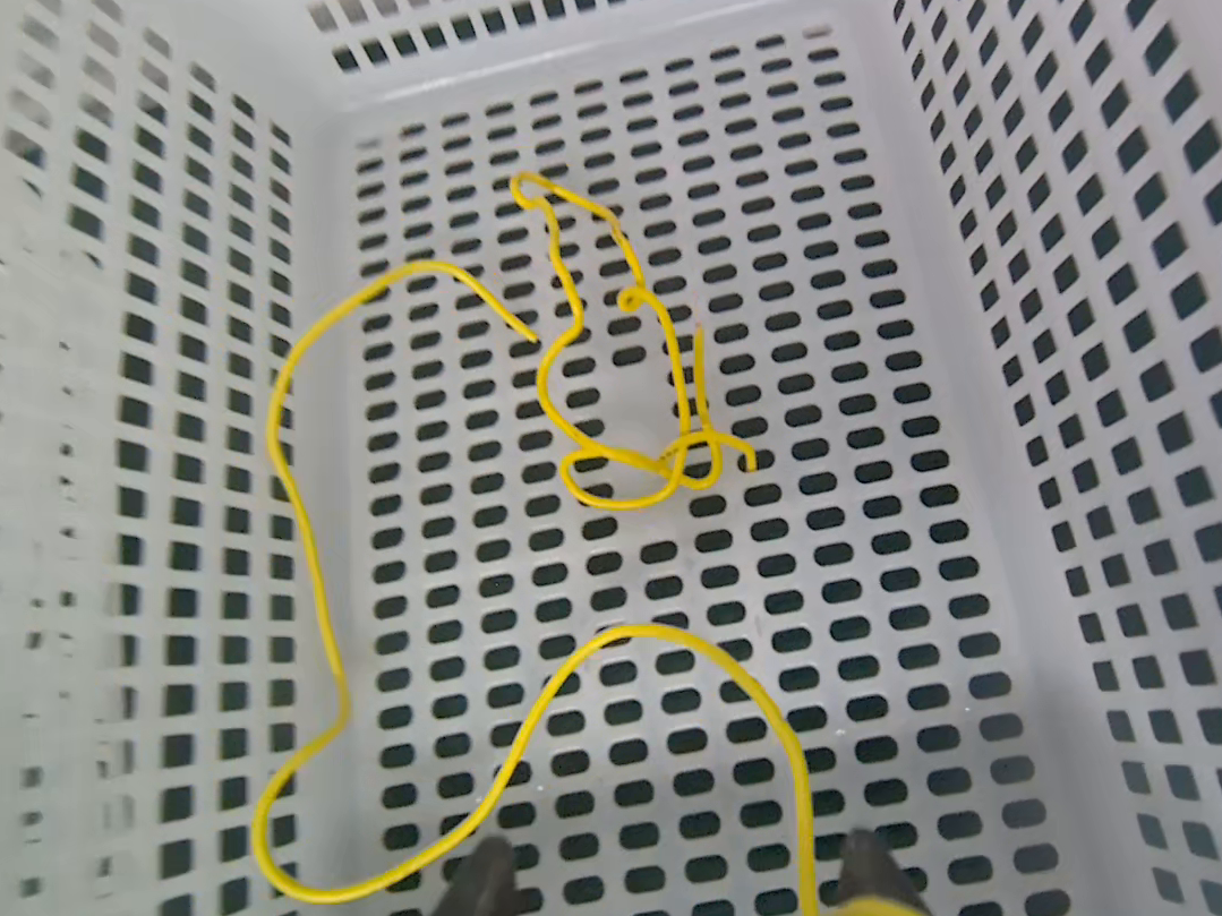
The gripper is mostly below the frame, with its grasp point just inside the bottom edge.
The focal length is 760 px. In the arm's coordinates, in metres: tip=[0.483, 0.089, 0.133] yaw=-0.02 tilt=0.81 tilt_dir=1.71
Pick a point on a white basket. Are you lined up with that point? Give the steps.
White basket: at (1155, 581)
Going straight down, the gripper lands at: (737, 795)
Offset right in the image ≈ 0.092 m
Offset up in the image ≈ 0.042 m
Image right, in the arm's axes = (cos(yaw), sin(yaw)) = (cos(-0.02), sin(-0.02)) = (1.000, -0.020)
Image up, in the arm's axes = (-sin(yaw), cos(yaw)) = (0.020, 1.000)
Move = offset right * image right + offset up * image up = 0.092 * (1.000, -0.020) + 0.042 * (0.020, 1.000) = (0.093, 0.040) m
Target = tip + move = (0.483, 0.089) + (0.093, 0.040) = (0.576, 0.129) m
Length of the move = sqrt(0.093^2 + 0.040^2) = 0.101 m
Lined up (within 0.02 m)? 0.101 >= 0.02, so no
